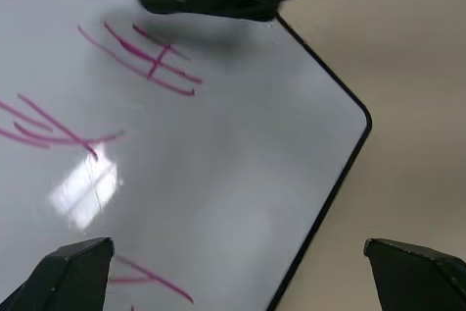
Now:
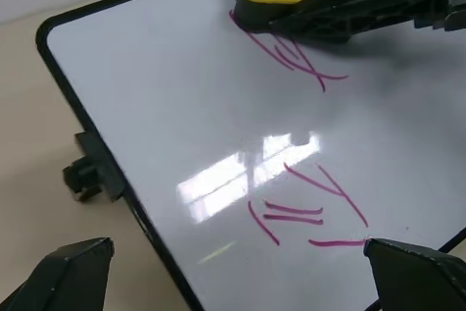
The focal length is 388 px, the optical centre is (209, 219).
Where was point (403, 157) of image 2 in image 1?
[211, 204]
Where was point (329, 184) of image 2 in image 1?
[134, 274]
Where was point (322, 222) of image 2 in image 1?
out of view
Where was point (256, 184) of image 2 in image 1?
out of view
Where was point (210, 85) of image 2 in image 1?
out of view
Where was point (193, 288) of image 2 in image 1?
out of view
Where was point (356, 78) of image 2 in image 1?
[132, 132]
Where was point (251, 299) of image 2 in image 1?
out of view
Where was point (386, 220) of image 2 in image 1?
[211, 285]
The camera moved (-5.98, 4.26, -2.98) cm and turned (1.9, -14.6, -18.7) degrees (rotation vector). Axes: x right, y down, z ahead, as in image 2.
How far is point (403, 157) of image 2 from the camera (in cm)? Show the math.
Match in image 1: (211, 204)
Lens distortion: small
Corrected for the turn = (211, 204) rotated by (-1.9, 14.6, 18.7) degrees = (313, 234)
Disparity in x = 313 - 403 = -90 px
Pixels from centre = 313 - 209 = 104 px
Depth = (focal length * move right - pixels from centre * move ahead) / disparity = (388 * (-5.98) - 104 * (-2.98)) / (-90) = (-2320.24 - (-309.92)) / (-90) = -2010.32 / (-90) = 22.3 cm
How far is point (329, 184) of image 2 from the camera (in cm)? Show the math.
Match in image 1: (134, 274)
Lens distortion: small
Corrected for the turn = (134, 274) rotated by (-1.9, 14.6, 18.7) degrees = (217, 275)
Disparity in x = 217 - 329 = -112 px
Pixels from centre = 217 - 209 = 8 px
Depth = (focal length * move right - pixels from centre * move ahead) / disparity = (388 * (-5.98) - 8 * (-2.98)) / (-112) = (-2320.24 - (-23.84)) / (-112) = -2296.4 / (-112) = 20.5 cm
